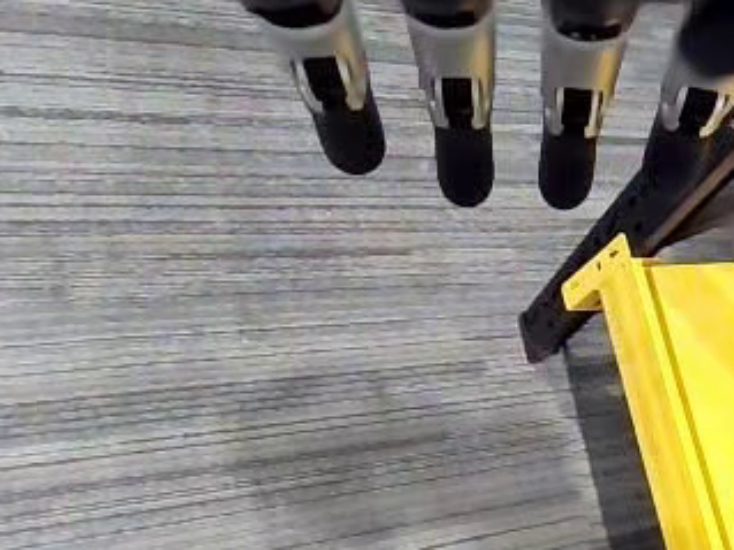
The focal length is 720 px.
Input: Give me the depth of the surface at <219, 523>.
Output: 0.543 m
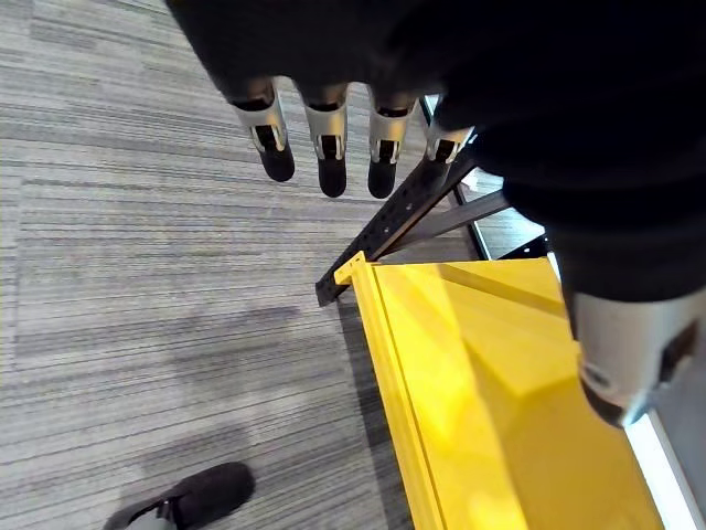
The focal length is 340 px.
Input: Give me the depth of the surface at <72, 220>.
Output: 0.520 m
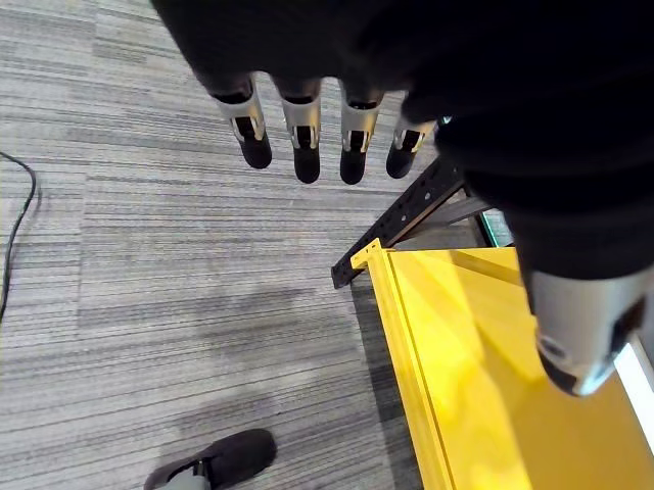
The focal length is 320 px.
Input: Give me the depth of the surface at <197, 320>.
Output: 0.543 m
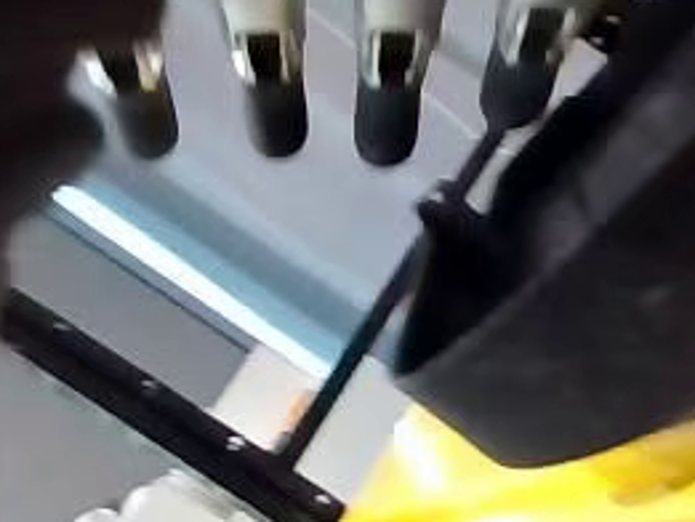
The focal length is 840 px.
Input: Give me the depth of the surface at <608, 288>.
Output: 0.153 m
